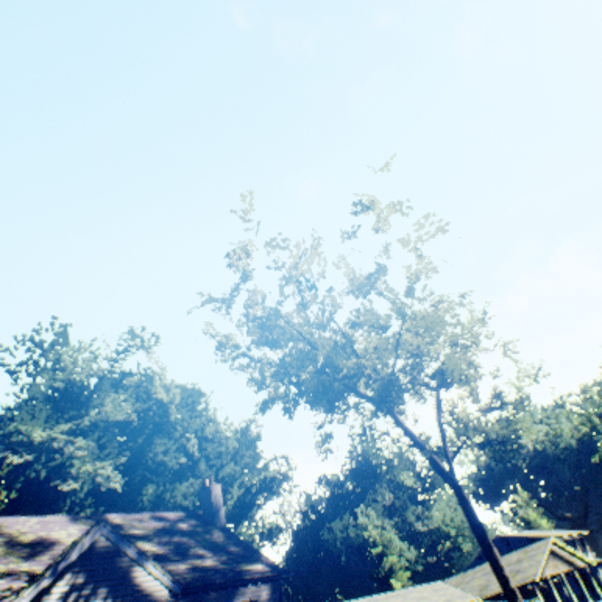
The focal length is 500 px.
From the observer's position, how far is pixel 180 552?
20849 millimetres

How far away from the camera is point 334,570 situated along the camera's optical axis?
68768 mm

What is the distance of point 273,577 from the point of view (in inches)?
807

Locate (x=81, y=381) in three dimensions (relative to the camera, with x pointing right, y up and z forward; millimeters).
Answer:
(-20555, -8010, 47749)

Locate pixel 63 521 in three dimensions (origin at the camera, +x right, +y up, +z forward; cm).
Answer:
(-989, -940, 2141)

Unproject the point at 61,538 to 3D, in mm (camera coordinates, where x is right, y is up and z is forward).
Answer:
(-9181, -9331, 19780)

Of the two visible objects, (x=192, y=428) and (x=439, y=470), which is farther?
(x=192, y=428)

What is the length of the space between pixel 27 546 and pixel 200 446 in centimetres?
4072

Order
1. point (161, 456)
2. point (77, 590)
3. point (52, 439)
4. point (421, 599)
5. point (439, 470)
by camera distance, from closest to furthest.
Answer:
point (77, 590)
point (439, 470)
point (421, 599)
point (52, 439)
point (161, 456)

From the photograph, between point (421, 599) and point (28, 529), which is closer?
point (28, 529)

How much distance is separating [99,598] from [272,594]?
7.08 metres

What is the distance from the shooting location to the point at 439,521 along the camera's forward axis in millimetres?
66578

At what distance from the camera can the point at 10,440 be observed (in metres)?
40.4

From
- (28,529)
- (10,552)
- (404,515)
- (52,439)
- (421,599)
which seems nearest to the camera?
(10,552)

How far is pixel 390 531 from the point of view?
66881 millimetres

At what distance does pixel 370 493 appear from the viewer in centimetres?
7650

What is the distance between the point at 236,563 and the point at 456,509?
177 feet

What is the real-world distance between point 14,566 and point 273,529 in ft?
157

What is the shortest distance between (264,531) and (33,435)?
30.6 meters

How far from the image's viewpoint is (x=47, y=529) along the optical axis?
20340mm

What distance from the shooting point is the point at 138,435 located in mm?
50236

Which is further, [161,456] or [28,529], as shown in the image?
[161,456]

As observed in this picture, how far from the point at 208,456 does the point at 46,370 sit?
2045 centimetres
